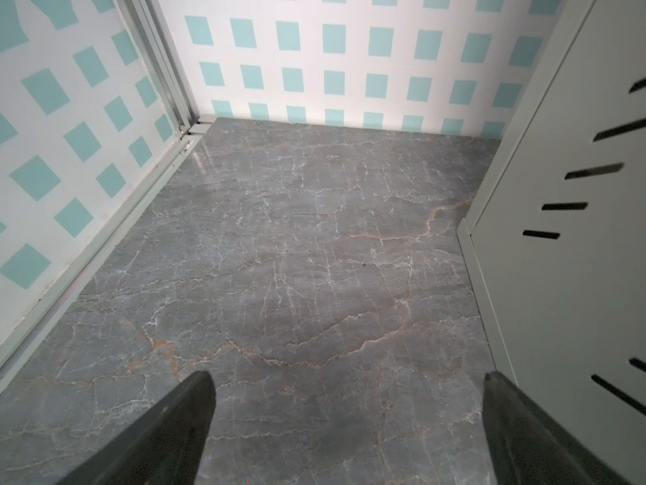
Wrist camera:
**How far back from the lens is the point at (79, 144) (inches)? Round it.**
About 12 in

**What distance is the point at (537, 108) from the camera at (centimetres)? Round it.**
About 15 cm

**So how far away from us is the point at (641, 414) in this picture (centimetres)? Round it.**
About 9 cm

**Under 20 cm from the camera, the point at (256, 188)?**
No

